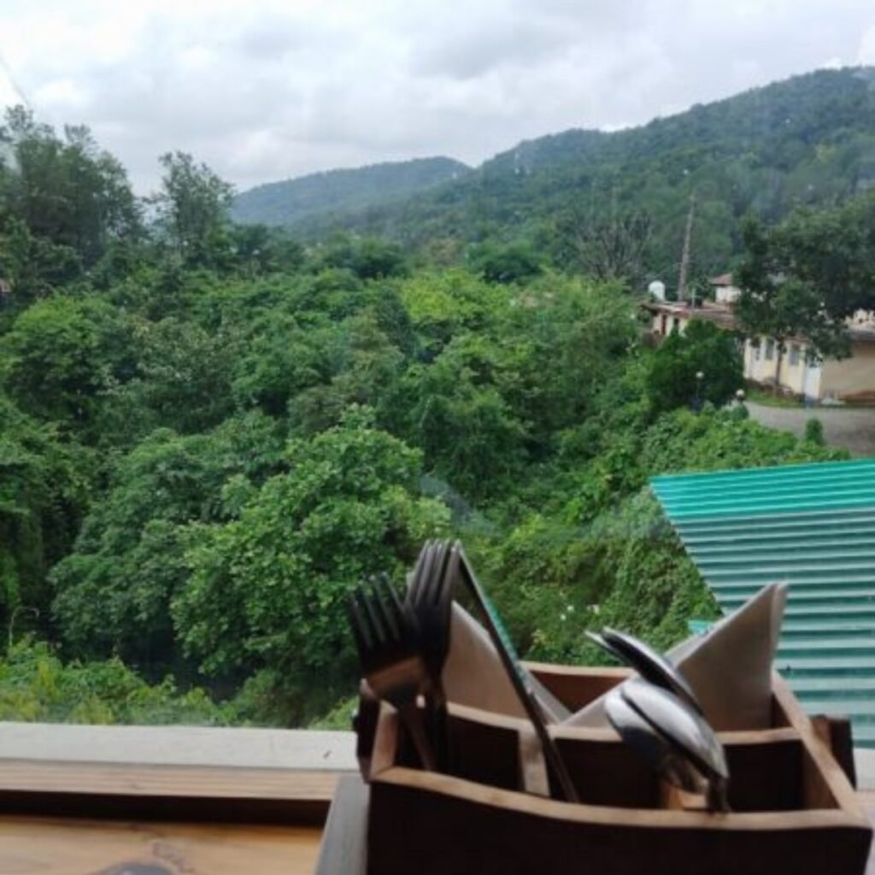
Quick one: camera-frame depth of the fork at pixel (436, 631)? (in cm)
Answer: About 70.7 cm from the camera.
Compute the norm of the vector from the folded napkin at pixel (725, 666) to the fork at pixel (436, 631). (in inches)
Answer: My estimate is 6.4 in.
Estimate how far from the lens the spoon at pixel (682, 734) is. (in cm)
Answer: About 64.3 cm from the camera.
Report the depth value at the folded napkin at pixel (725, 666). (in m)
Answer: It's 0.750 m away.
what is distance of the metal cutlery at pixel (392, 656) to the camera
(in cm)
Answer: Its depth is about 69.9 cm.
